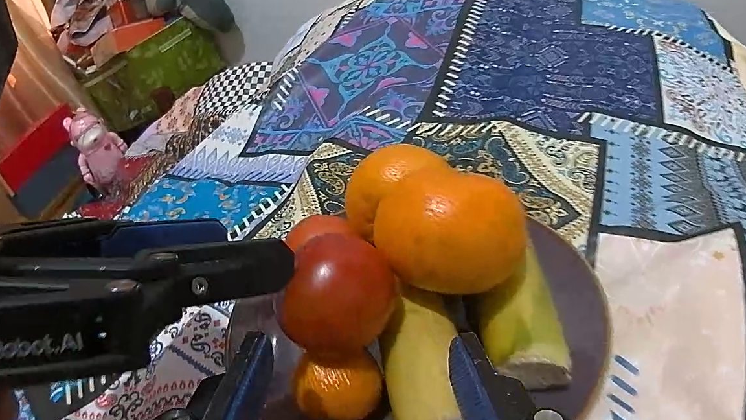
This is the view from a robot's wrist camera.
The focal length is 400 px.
(1) Rotate this picture by 180°. Which side is the pink toy on relative to the big orange seen at (451,233), right or left?
Solution: right
(2) For which would a laser rangefinder at the camera measure a longer light flight time: the pink toy or the big orange seen at (451,233)?
Solution: the pink toy
(3) Which of the big orange seen at (451,233) or the pink toy does not have the other one to its left, from the camera's view?
Solution: the pink toy
(4) Would the pink toy need a longer hook than the big orange seen at (451,233) to pull it in to the camera?
Solution: yes
(5) Would the centre of the photo get closer to the patchwork cloth seen at (637,133) if the patchwork cloth seen at (637,133) were nudged slightly rightward?
Solution: no
(6) Working up from the photo's lower edge, would the big orange seen at (451,233) be met later than the pink toy?
Solution: no
